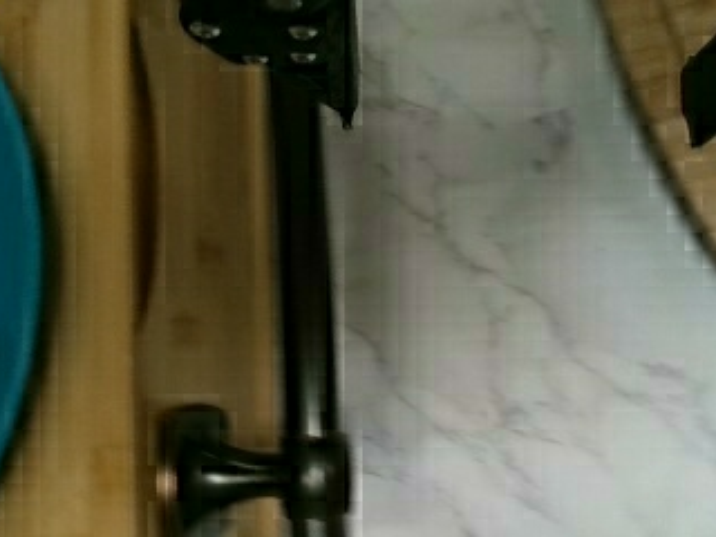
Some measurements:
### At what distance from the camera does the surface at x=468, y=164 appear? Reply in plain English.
The camera sees the surface at x=468, y=164 at a depth of 343 mm.

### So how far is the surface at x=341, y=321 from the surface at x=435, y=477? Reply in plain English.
The distance separating the surface at x=341, y=321 and the surface at x=435, y=477 is roughly 88 mm.

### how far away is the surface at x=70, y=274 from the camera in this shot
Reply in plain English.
The surface at x=70, y=274 has a depth from the camera of 237 mm.

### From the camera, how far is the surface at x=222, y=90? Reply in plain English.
The distance from the camera to the surface at x=222, y=90 comes out to 328 mm.

